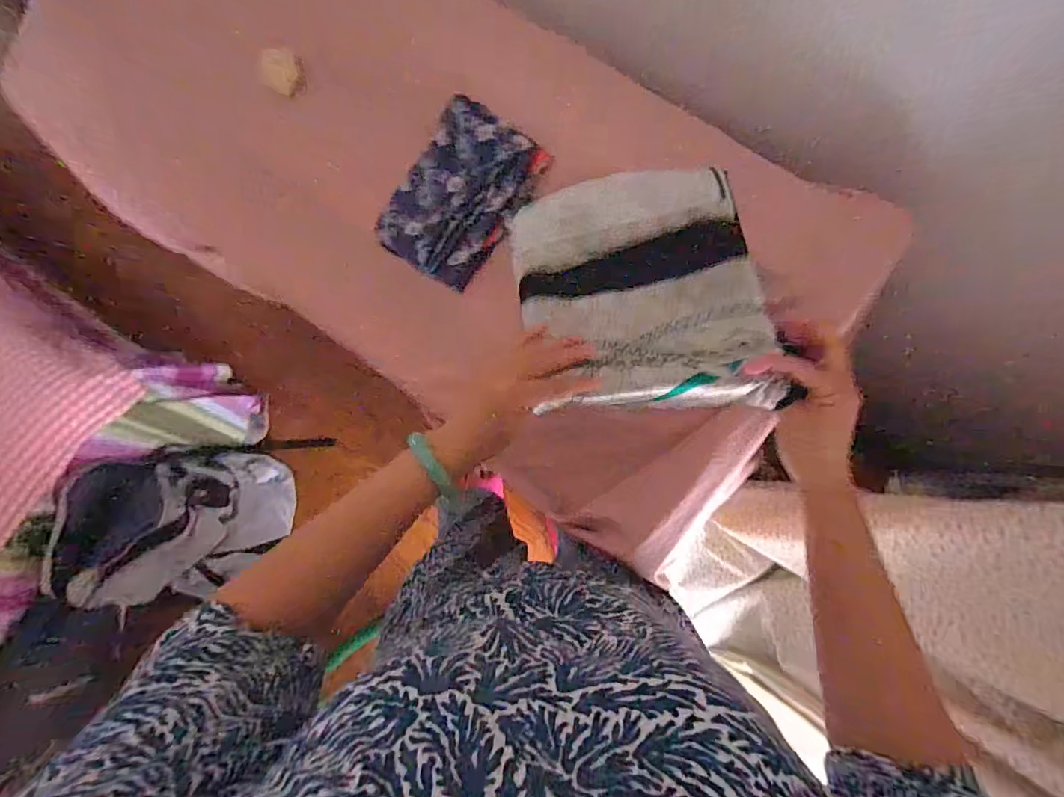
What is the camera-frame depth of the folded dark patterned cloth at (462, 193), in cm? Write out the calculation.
Opposite edges: (506, 121), (417, 271)
Actual size across the view: about 19.4 cm
Size in pixels = sqrt((506 - 417)^2 + (271 - 121)^2) = 174 px
Focal length: about 520 px
Depth = focal length * actual size / size in pixels = 520 * 19.4 / 174 = 58.0 cm
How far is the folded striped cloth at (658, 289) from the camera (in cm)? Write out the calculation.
Opposite edges: (512, 221), (804, 397)
Actual size across the view: about 34.1 cm
Size in pixels = sqrt((804 - 512)^2 + (397 - 221)^2) = 341 px
Depth = focal length * actual size / size in pixels = 520 * 34.1 / 341 = 52.0 cm
